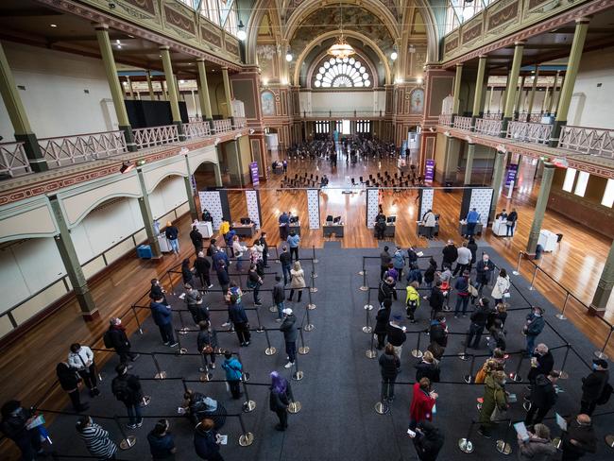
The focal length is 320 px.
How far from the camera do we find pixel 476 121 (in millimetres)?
17000

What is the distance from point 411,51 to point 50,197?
29950 mm

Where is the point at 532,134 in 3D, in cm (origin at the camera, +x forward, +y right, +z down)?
(1245, 878, -374)

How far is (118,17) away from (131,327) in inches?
382

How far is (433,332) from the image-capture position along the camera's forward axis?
6.85m

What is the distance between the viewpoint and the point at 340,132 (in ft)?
163

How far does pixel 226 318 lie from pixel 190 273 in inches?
70.1

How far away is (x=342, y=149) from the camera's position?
3812cm

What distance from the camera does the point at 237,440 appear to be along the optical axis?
6043 millimetres

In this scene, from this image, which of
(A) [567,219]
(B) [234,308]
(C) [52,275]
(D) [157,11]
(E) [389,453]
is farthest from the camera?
(A) [567,219]

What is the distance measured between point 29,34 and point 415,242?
1598cm

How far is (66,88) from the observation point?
1209cm

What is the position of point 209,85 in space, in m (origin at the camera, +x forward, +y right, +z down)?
(23.75, -7.27, -10.78)

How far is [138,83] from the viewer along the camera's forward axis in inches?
1153

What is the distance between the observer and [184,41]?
47.1 feet

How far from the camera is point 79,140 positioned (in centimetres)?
927

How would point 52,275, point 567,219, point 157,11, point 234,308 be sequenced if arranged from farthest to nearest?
point 567,219, point 157,11, point 52,275, point 234,308

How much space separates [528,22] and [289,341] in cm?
1402

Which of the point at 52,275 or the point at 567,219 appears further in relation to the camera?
the point at 567,219

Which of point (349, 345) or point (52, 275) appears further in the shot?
point (52, 275)

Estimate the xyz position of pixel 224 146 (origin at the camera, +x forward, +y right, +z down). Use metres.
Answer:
(25.39, -6.57, -6.65)

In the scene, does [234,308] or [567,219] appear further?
[567,219]

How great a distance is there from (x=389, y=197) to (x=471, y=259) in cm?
1010
